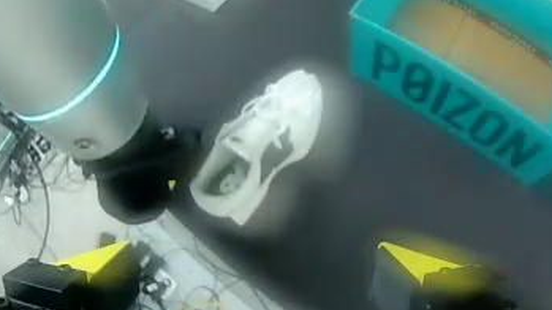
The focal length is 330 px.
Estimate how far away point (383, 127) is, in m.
0.546
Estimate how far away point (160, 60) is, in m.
0.728
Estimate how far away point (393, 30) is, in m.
0.612
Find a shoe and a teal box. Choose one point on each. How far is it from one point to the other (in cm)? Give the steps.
Shoe: at (272, 135), depth ≈ 50.8 cm
Teal box: at (476, 114), depth ≈ 42.3 cm
Difference in the image plane ≈ 30.6 cm
Depth difference = 50.8 − 42.3 = 8.5 cm
Straight-line distance = √(difference in the image plane² + depth difference²) = √(30.6² + 8.5²) = 31.8 cm
